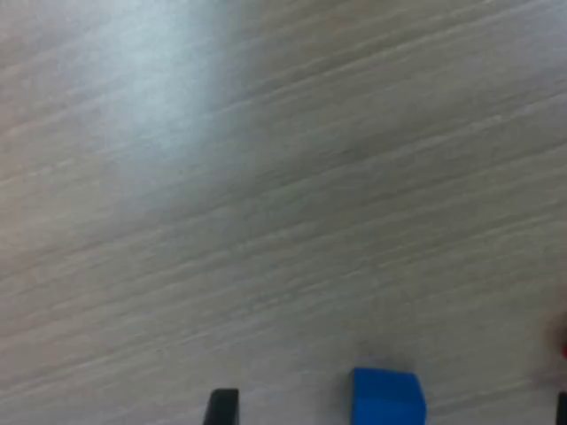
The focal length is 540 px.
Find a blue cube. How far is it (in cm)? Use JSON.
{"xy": [386, 396], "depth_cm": 20.2}
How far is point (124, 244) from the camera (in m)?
0.225
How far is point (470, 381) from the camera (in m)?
0.219
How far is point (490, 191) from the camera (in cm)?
20.9
